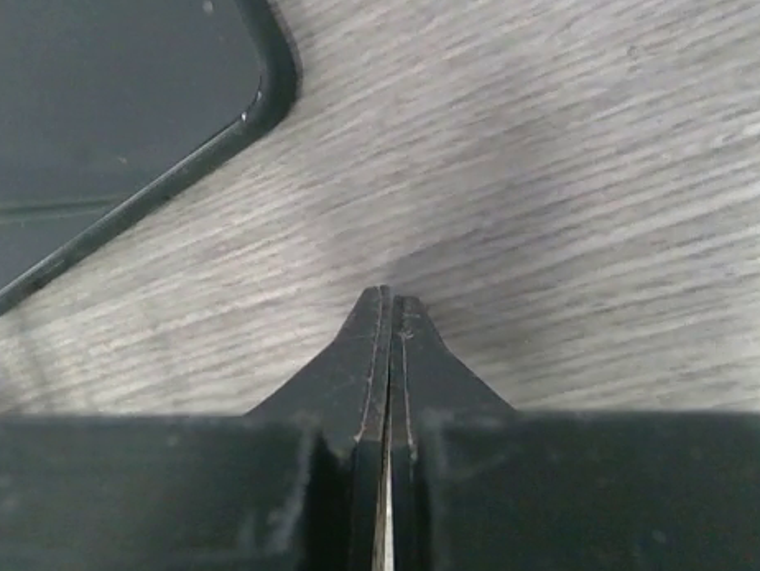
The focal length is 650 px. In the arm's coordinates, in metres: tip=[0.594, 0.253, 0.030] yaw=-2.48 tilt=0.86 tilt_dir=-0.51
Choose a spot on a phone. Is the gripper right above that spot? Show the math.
Phone: pixel (124, 60)
Spot straight below the gripper: (394, 309)
Error right in the image: about -0.067 m
Error up in the image: about 0.059 m
Image right, in the arm's axes = (cos(yaw), sin(yaw)) = (cos(-2.48), sin(-2.48)) = (-0.789, -0.614)
Image up, in the arm's axes = (-sin(yaw), cos(yaw)) = (0.614, -0.789)
Move = error right * image right + error up * image up = -0.067 * (-0.789, -0.614) + 0.059 * (0.614, -0.789) = (0.089, -0.005) m
New position = tip + move = (0.594, 0.253) + (0.089, -0.005) = (0.683, 0.248) m
Length of the move = sqrt(0.089^2 + (-0.005)^2) = 0.089 m
Lined up (within 0.02 m)? 0.089 >= 0.02, so no
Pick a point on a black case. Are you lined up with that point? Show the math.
Black case: pixel (277, 94)
Spot straight below the gripper: (394, 309)
Error right in the image: about -0.025 m
Error up in the image: about 0.050 m
Image right, in the arm's axes = (cos(yaw), sin(yaw)) = (cos(-2.48), sin(-2.48)) = (-0.789, -0.614)
Image up, in the arm's axes = (-sin(yaw), cos(yaw)) = (0.614, -0.789)
Move = error right * image right + error up * image up = -0.025 * (-0.789, -0.614) + 0.050 * (0.614, -0.789) = (0.050, -0.024) m
New position = tip + move = (0.594, 0.253) + (0.050, -0.024) = (0.644, 0.229) m
Length of the move = sqrt(0.050^2 + (-0.024)^2) = 0.055 m
Lined up (within 0.02 m)? 0.055 >= 0.02, so no
